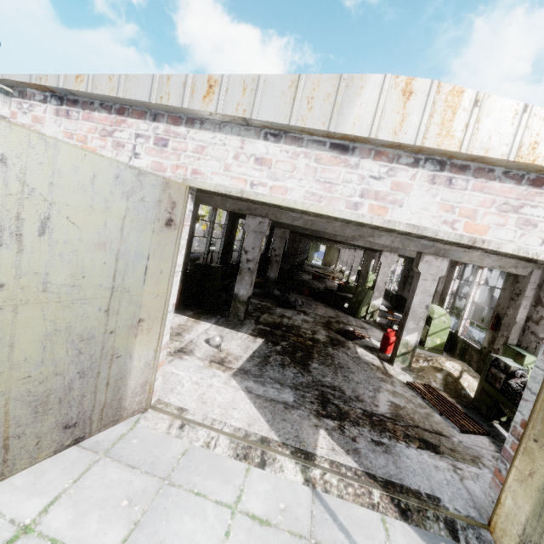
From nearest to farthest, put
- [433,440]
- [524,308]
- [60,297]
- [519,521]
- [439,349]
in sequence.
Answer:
1. [60,297]
2. [519,521]
3. [433,440]
4. [524,308]
5. [439,349]

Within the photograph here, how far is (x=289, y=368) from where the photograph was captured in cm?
743

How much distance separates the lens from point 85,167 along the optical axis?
3.00 meters

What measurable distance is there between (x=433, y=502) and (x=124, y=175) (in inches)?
253

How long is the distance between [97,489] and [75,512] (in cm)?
30

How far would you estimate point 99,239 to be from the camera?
3318 millimetres

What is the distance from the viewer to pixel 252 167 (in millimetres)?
4059

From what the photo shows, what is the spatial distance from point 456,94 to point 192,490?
603 cm

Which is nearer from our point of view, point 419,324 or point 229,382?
point 229,382

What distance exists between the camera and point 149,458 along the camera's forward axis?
393cm

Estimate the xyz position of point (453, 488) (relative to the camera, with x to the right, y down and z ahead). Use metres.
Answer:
(3.03, 3.61, 4.54)

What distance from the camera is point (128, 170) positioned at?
3.40 meters

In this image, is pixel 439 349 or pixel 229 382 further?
pixel 439 349

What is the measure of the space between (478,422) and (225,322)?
7745 mm

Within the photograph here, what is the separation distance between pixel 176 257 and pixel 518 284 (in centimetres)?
1043

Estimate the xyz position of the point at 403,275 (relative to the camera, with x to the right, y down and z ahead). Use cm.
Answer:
(984, 29, 2038)

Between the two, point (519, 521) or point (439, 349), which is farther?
point (439, 349)

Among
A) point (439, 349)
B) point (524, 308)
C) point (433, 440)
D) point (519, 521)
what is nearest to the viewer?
point (519, 521)

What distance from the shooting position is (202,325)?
355 inches

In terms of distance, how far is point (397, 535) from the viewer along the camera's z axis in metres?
3.63

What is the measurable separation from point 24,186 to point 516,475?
22.2 feet

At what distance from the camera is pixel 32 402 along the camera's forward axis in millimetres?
3160

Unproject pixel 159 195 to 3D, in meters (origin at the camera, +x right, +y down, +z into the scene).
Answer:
(-1.59, -1.08, 3.84)
